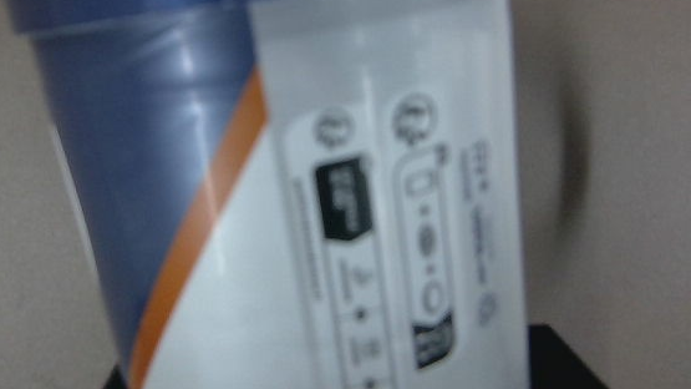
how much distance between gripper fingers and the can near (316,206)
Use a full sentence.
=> From the end effector fingertips to the can near (316,206) it is 102 mm.
